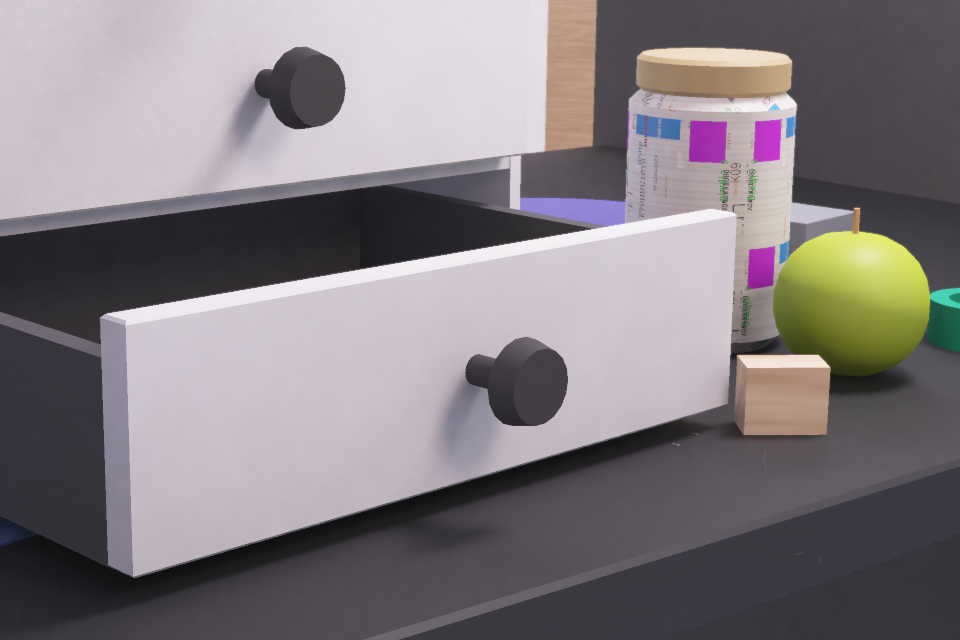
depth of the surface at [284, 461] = 53.3 centimeters
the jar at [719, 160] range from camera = 75.8 centimeters
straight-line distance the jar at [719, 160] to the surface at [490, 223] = 9.9 centimeters
